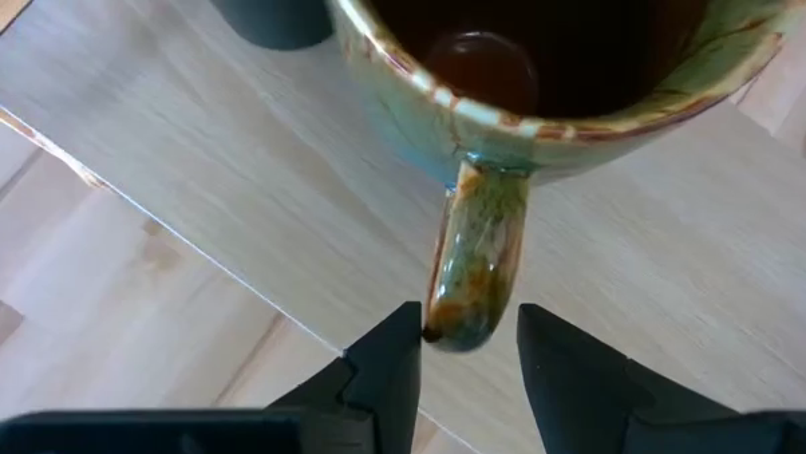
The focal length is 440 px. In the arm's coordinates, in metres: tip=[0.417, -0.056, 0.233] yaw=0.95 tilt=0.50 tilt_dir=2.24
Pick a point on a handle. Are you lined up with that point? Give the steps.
Handle: at (471, 289)
Going straight down, the gripper lands at: (422, 312)
Gap right in the picture ≈ -0.005 m (as if seen from straight overhead; perspective puts the point's pixel right of the landing spot)
Gap up in the picture ≈ 0.007 m
Picture right, in the arm's axes = (cos(yaw), sin(yaw)) = (cos(0.95), sin(0.95)) = (0.582, 0.813)
Picture up, in the arm's axes = (-sin(yaw), cos(yaw)) = (-0.813, 0.582)
Move = gap right × picture right + gap up × picture up = -0.005 × (0.582, 0.813) + 0.007 × (-0.813, 0.582) = (-0.009, 0.000) m
Target = tip + move = (0.417, -0.056) + (-0.009, 0.000) = (0.408, -0.056) m
Distance to move = √((-0.009)² + 0.000²) = 0.009 m
Lined up (within 0.02 m)? 0.009 < 0.02, so yes
